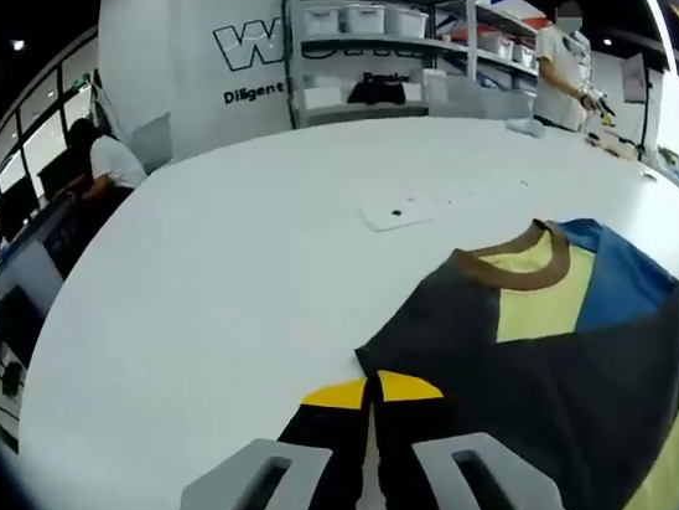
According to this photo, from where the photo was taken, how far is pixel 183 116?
1730mm

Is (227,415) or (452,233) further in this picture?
(452,233)

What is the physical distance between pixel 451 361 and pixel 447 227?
5.61 inches

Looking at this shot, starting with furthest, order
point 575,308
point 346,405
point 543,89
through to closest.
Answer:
point 543,89, point 575,308, point 346,405

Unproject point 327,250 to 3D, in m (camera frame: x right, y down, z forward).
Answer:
(-0.010, -0.004, 0.219)

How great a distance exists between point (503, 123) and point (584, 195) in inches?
28.54

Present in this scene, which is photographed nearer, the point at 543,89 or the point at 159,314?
the point at 159,314

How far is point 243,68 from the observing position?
5.695 feet

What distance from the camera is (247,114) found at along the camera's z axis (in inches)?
77.36

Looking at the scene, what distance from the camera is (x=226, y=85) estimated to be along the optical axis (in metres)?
1.76

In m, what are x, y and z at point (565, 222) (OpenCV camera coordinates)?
(0.247, -0.037, 0.209)

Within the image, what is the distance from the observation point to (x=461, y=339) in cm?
13.0

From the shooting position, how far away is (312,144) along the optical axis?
0.54m

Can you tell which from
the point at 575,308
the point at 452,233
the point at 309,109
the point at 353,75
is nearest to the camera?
the point at 575,308

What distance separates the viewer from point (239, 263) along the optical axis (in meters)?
0.22

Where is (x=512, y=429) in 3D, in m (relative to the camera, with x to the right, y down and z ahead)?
(0.077, 0.081, 0.081)

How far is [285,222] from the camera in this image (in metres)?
0.26

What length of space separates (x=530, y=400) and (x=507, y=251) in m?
0.13

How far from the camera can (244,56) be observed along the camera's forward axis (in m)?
1.68

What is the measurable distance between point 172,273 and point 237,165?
1.073ft

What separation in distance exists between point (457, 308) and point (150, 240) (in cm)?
35.3

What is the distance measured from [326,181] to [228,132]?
2.13 meters

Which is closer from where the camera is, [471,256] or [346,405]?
[346,405]
